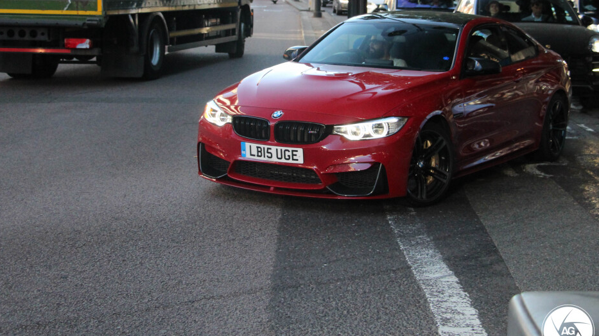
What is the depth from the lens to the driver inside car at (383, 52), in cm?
738.3
